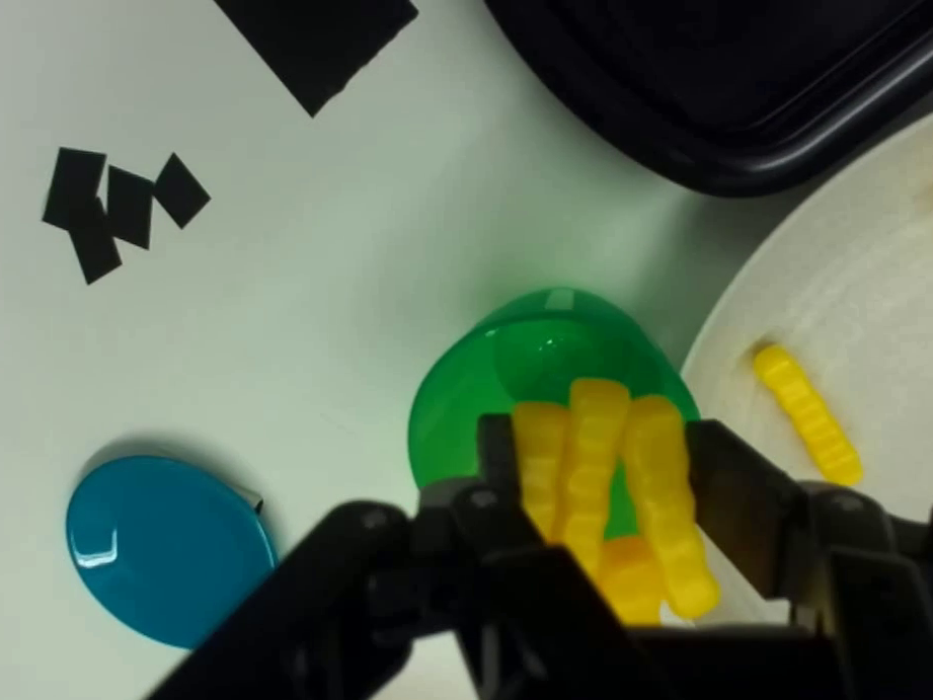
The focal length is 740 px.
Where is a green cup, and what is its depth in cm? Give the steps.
Pixel: (554, 337)
Edge pixels: (413, 406), (654, 346)
Apparent size = sqrt((654 - 413)**2 + (406 - 346)**2) = 248 px
Actual size ~ 6.5 cm
Depth = focal length * actual size / apparent size = 740 * 6.5 / 248 = 19.4 cm
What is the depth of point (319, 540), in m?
0.114
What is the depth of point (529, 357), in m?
0.189
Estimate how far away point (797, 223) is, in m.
0.210
